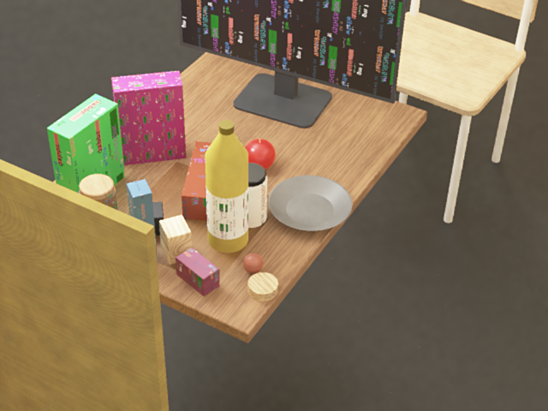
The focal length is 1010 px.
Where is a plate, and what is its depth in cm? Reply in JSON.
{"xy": [310, 203], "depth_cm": 229.3}
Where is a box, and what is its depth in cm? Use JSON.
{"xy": [151, 116], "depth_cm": 231.1}
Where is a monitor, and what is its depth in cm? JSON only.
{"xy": [300, 49], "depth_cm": 246.1}
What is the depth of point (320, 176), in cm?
233.2
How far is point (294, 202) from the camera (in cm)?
229.4
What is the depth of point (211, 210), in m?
2.112
